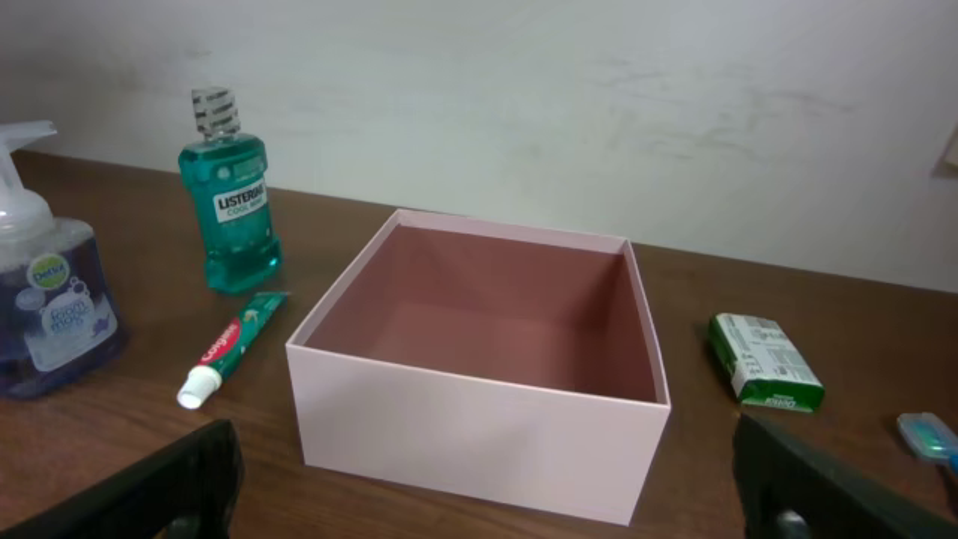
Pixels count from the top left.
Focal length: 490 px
If this picture were rotated 90 degrees counterclockwise, which of the teal mouthwash bottle located at <220, 162> or the toothpaste tube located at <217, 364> would be further left?
the teal mouthwash bottle
Turn the image a quarter turn anticlockwise: which of the toothpaste tube or the teal mouthwash bottle located at <220, 162> is then nearer the left-hand edge?
the teal mouthwash bottle
If the gripper must move toward the teal mouthwash bottle located at <220, 162>, should it shift left or right in this view?
left
